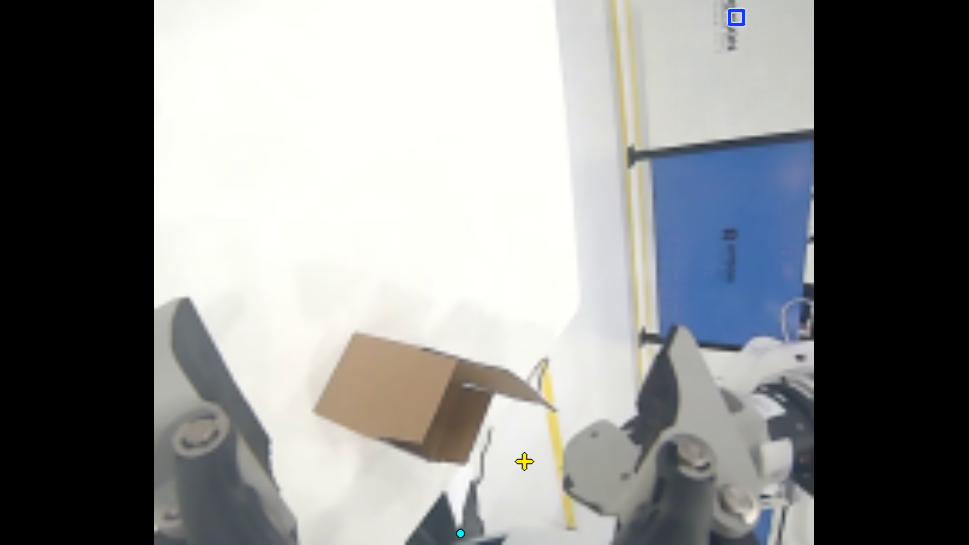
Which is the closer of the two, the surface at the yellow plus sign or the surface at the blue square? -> the surface at the yellow plus sign
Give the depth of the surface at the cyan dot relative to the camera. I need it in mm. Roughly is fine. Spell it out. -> nine hundred thirty-eight millimetres
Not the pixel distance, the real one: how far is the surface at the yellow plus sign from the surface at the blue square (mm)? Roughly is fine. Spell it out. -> two thousand seven hundred millimetres
